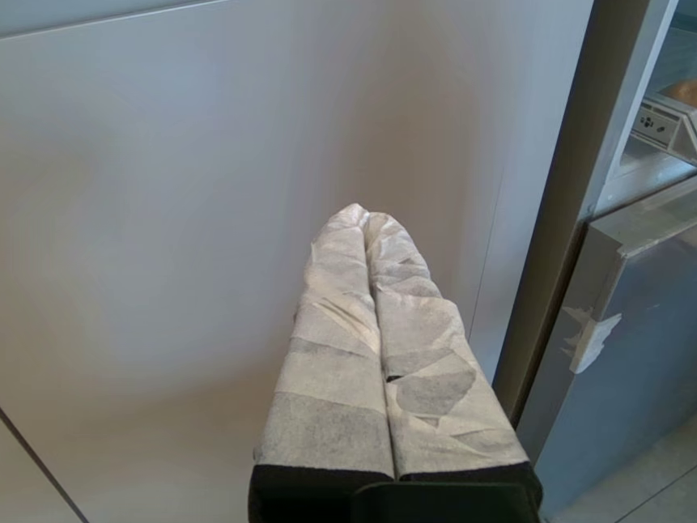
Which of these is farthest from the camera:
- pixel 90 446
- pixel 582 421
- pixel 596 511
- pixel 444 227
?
pixel 596 511

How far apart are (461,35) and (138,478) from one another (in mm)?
463

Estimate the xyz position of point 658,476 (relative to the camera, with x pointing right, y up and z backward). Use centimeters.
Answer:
(68.0, -47.3, -119.3)

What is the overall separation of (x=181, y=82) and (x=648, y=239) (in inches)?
19.74

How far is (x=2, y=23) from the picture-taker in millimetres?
235

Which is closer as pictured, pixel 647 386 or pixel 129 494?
pixel 129 494

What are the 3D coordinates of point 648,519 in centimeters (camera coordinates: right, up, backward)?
(61.7, -53.2, -111.7)

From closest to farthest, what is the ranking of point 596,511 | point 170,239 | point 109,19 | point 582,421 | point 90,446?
point 109,19
point 170,239
point 90,446
point 582,421
point 596,511

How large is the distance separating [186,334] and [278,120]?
7.16 inches

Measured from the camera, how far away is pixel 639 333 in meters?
0.703

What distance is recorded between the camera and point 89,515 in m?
0.465

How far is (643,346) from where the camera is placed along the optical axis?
2.439 feet

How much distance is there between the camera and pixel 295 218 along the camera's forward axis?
395 mm

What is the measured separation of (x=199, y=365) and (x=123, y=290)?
0.110 m

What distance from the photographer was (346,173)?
0.398 meters

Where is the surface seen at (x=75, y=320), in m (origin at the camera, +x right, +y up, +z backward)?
(-0.183, -0.039, -0.342)

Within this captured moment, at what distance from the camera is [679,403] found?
3.580ft

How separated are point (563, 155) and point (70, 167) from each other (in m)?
0.479

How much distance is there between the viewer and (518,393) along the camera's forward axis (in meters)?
0.797

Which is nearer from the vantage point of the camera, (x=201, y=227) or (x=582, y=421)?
(x=201, y=227)

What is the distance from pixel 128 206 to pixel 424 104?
0.227m

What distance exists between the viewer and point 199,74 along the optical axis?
29.4cm
